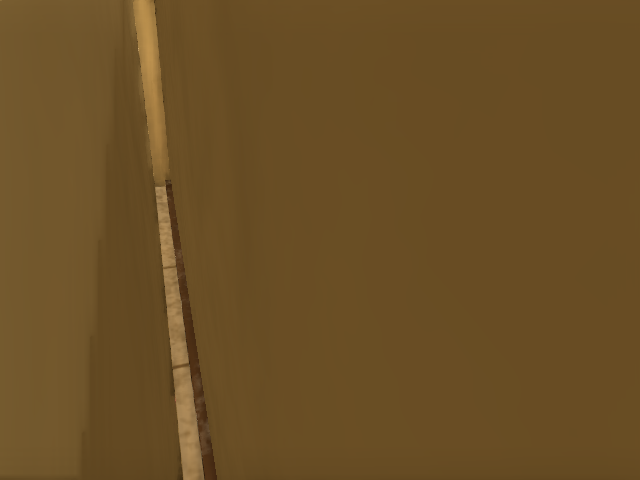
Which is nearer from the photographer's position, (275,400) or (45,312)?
(45,312)

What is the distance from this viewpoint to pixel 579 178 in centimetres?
7.2

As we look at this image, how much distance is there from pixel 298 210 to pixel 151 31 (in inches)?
88.55

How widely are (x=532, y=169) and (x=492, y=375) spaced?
0.168 feet

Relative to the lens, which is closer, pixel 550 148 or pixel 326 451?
pixel 550 148

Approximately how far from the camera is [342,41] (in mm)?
151

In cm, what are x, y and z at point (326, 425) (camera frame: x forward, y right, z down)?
(21.5, 0.4, 10.3)

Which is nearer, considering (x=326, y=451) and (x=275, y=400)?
(x=326, y=451)

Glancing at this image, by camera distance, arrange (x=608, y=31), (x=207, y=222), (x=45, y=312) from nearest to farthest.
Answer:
(x=608, y=31), (x=45, y=312), (x=207, y=222)

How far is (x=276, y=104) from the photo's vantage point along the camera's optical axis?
23.9 centimetres

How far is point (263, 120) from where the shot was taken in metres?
0.271

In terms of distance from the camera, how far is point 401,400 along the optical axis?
13.8cm

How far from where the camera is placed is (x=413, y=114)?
11.5 centimetres

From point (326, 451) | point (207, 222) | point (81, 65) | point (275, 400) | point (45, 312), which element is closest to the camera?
point (45, 312)

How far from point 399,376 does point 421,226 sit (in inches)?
2.24

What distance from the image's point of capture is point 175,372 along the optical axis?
1552 millimetres

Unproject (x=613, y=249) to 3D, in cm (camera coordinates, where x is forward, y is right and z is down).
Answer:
(6.8, 5.1, 0.2)

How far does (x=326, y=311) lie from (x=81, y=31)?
0.609 ft

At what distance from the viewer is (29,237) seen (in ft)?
0.281

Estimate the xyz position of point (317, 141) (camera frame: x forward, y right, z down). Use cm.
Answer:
(18.5, -0.1, -4.7)

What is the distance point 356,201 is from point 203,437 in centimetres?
139.4

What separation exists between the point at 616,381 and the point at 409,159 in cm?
7.5

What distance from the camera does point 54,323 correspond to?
96mm
